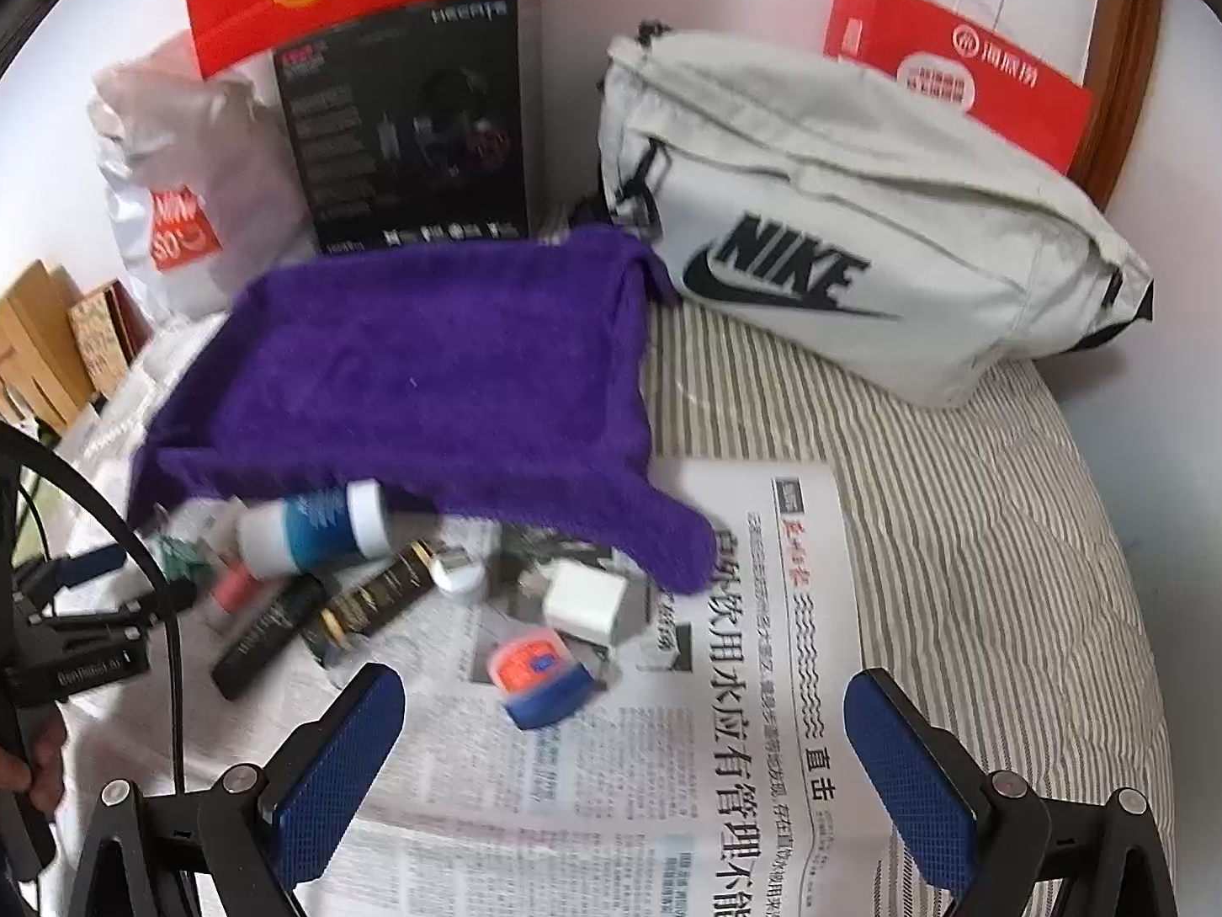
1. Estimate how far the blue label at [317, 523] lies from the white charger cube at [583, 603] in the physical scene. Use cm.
12.7 cm
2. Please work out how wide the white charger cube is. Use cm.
3.1 cm
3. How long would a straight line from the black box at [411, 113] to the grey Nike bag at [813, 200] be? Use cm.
30.8 cm
